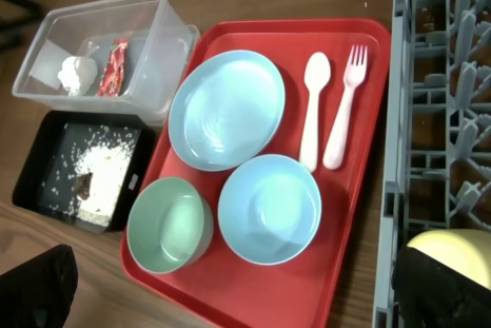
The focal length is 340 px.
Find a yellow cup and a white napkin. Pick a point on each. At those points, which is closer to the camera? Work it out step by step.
Yellow cup: at (475, 264), depth: about 21.9 cm
White napkin: at (74, 73), depth: about 63.3 cm
Depths: 21.9 < 63.3
Closer to the camera: yellow cup
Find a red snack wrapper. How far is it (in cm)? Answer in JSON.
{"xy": [115, 68], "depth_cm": 63.6}
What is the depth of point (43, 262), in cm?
7.9
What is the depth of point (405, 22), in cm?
32.9
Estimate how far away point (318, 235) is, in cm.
37.7
